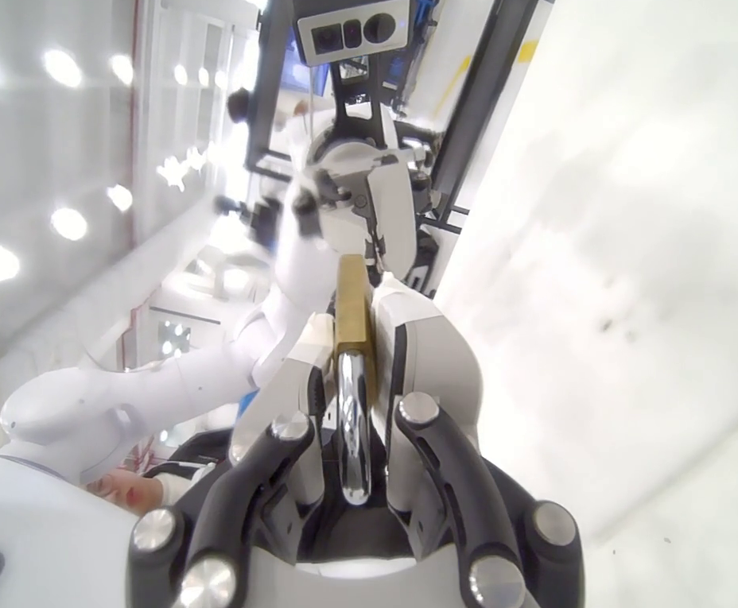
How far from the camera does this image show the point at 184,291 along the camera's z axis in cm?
549.3

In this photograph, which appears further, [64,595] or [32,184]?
[32,184]

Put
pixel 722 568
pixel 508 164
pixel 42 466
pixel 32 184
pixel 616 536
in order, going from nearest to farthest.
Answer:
pixel 722 568 < pixel 616 536 < pixel 42 466 < pixel 508 164 < pixel 32 184

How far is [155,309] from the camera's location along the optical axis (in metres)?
5.456

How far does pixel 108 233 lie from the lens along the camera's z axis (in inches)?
192.32

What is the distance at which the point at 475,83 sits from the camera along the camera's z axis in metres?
1.377

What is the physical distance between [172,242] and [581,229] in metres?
5.944

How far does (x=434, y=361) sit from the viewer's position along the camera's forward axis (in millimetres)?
94

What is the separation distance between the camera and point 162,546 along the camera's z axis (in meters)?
0.066

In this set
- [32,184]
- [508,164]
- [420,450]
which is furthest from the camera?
[32,184]

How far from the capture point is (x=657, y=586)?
7.62 inches

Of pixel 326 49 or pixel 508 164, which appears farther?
pixel 508 164

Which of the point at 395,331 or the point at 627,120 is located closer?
the point at 395,331

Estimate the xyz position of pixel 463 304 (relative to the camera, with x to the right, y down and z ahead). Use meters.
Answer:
(0.132, 0.001, 0.544)

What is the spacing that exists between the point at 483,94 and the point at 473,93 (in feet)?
0.245

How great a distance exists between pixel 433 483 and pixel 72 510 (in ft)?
1.223

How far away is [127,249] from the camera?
520.7 centimetres

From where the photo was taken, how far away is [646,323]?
24.8 centimetres

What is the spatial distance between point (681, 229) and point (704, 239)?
0.019m

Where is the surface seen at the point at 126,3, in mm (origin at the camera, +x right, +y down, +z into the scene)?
(-2712, -3363, 4188)

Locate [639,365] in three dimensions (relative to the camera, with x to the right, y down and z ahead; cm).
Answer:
(17.7, 4.0, 24.4)

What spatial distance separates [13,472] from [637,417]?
0.496 metres

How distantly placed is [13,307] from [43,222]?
97.4cm
